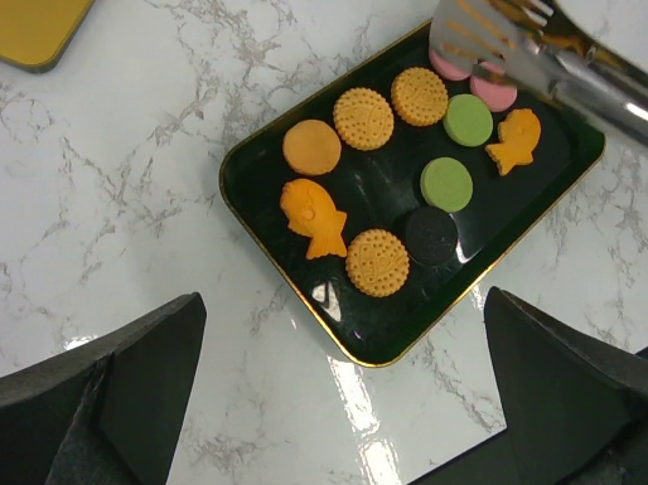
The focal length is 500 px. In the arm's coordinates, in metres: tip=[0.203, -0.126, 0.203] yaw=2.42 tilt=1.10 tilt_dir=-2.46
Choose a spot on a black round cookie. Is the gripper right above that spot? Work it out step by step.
Black round cookie: pixel (431, 231)
Going straight down, the gripper lands at: (253, 325)
Error right in the picture ≈ 0.128 m
Error up in the picture ≈ 0.070 m
Picture right, in the arm's axes = (cos(yaw), sin(yaw)) = (cos(2.42), sin(2.42)) = (-0.751, 0.661)
Picture up, in the arm's axes = (-sin(yaw), cos(yaw)) = (-0.661, -0.751)
Move = error right * picture right + error up * picture up = 0.128 * (-0.751, 0.661) + 0.070 * (-0.661, -0.751) = (-0.142, 0.032) m
New position = tip + move = (0.203, -0.126) + (-0.142, 0.032) = (0.061, -0.094) m
Length of the move = sqrt((-0.142)^2 + 0.032^2) = 0.146 m
Lined up (within 0.02 m)? 0.146 >= 0.02, so no
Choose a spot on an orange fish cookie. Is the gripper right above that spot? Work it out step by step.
Orange fish cookie: pixel (308, 205)
Going straight down, the gripper lands at: (253, 325)
Error right in the picture ≈ 0.032 m
Error up in the picture ≈ 0.080 m
Picture right, in the arm's axes = (cos(yaw), sin(yaw)) = (cos(2.42), sin(2.42)) = (-0.751, 0.661)
Picture up, in the arm's axes = (-sin(yaw), cos(yaw)) = (-0.661, -0.751)
Move = error right * picture right + error up * picture up = 0.032 * (-0.751, 0.661) + 0.080 * (-0.661, -0.751) = (-0.077, -0.039) m
New position = tip + move = (0.203, -0.126) + (-0.077, -0.039) = (0.126, -0.165) m
Length of the move = sqrt((-0.077)^2 + (-0.039)^2) = 0.086 m
Lined up (within 0.02 m)? 0.086 >= 0.02, so no
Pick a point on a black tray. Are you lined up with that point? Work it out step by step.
Black tray: pixel (372, 184)
Going straight down, the gripper lands at: (253, 325)
Error right in the picture ≈ 0.085 m
Error up in the picture ≈ 0.105 m
Picture right, in the arm's axes = (cos(yaw), sin(yaw)) = (cos(2.42), sin(2.42)) = (-0.751, 0.661)
Picture up, in the arm's axes = (-sin(yaw), cos(yaw)) = (-0.661, -0.751)
Move = error right * picture right + error up * picture up = 0.085 * (-0.751, 0.661) + 0.105 * (-0.661, -0.751) = (-0.133, -0.023) m
New position = tip + move = (0.203, -0.126) + (-0.133, -0.023) = (0.070, -0.149) m
Length of the move = sqrt((-0.133)^2 + (-0.023)^2) = 0.135 m
Lined up (within 0.02 m)? 0.135 >= 0.02, so no
